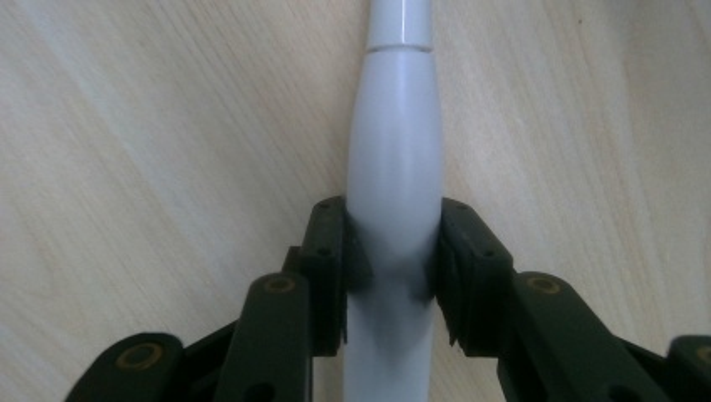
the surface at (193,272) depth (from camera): 114 millimeters
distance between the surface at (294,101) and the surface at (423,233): 52 millimeters
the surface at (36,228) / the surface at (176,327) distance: 51 millimeters
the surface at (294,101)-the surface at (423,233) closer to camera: The surface at (423,233)
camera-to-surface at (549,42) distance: 100 millimeters
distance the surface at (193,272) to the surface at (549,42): 124 millimeters
